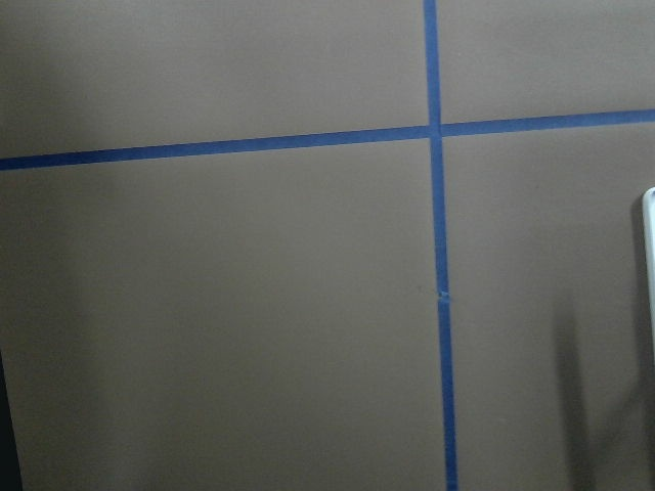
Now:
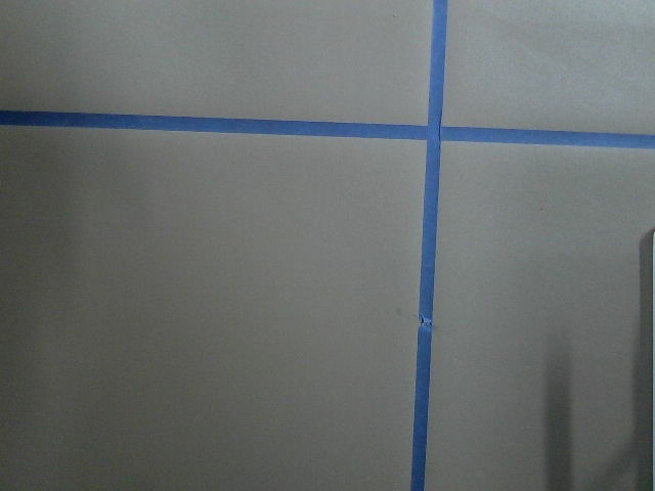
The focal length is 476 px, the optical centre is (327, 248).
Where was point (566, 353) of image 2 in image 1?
[571, 311]
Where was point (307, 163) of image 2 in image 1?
[327, 169]
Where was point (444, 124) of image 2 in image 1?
[443, 122]
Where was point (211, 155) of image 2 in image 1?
[246, 172]
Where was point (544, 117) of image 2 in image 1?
[533, 105]
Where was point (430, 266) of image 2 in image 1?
[442, 247]
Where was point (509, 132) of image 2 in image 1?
[502, 122]
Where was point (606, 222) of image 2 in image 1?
[598, 193]
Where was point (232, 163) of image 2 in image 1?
[265, 176]
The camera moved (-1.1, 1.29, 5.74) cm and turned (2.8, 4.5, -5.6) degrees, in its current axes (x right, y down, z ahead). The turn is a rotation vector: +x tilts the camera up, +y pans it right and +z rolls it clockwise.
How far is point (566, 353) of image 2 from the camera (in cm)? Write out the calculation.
Match in image 1: (571, 311)
Lens distortion: small
Without the rotation = (571, 311) rotated by (-2.8, -4.5, 5.6) degrees = (519, 353)
Shift in x = 519 - 566 = -47 px
Pixels from centre = 519 - 327 = 192 px
Depth = (focal length * move right - pixels from centre * move ahead) / shift = (476 * (-1.1) - 192 * 5.74) / (-47) = (-523.6 - 1102.08) / (-47) = -1625.68 / (-47) = 34.6 cm
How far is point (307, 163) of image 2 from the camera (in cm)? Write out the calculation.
Match in image 1: (327, 169)
Lens distortion: small
Without the rotation = (327, 169) rotated by (-2.8, -4.5, 5.6) degrees = (296, 191)
Shift in y = 191 - 163 = 28 px
Pixels from centre = 191 - 248 = -57 px
Depth = (focal length * move down - pixels from centre * move ahead) / shift = (476 * 1.29 - (-57) * 5.74) / 28 = (614.04 - (-327.18)) / 28 = 941.22 / 28 = 33.6 cm
